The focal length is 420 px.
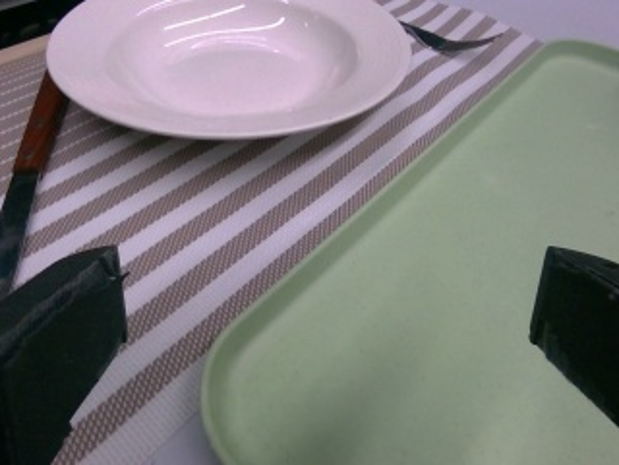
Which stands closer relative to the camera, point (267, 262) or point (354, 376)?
point (354, 376)

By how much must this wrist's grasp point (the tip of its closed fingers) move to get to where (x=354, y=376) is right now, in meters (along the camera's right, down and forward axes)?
(0.012, 0.046, 0.042)

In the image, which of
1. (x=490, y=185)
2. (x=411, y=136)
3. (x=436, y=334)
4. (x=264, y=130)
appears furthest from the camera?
(x=411, y=136)

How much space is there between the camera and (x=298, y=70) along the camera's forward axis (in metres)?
0.29

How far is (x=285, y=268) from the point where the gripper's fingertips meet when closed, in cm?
7.6

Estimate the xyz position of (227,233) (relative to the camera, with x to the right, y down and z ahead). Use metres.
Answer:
(-0.039, 0.000, 0.197)

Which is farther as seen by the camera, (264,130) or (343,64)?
(343,64)

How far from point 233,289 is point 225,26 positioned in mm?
218

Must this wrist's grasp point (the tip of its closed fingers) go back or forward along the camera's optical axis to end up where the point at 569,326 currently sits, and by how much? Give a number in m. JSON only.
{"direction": "back", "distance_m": 0.033}

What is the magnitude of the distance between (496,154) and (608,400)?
0.641 feet

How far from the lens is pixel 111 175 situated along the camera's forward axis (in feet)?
0.71

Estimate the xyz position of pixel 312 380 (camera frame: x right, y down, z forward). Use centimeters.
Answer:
(0.1, 5.4, 15.4)

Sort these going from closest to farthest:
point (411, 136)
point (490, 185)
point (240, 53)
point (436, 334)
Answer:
1. point (436, 334)
2. point (490, 185)
3. point (411, 136)
4. point (240, 53)

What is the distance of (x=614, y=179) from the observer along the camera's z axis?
239mm

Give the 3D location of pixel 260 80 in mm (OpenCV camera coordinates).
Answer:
(-33, -100, 277)

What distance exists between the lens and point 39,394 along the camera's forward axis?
5.9 centimetres

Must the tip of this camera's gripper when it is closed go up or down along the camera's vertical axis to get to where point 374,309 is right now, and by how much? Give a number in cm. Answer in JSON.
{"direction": "down", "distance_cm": 2.4}

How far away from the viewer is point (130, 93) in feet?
0.73

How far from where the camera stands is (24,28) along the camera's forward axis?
1.49m

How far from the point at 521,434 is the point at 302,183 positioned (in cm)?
14.4

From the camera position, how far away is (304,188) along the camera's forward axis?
220 mm

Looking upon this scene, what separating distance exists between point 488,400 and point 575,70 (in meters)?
0.28

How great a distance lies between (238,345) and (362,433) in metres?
0.05

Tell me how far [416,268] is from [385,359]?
0.05 metres

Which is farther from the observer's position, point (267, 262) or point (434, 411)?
point (267, 262)

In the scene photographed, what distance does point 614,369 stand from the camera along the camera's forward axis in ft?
0.24

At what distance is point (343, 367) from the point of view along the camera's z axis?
158 millimetres
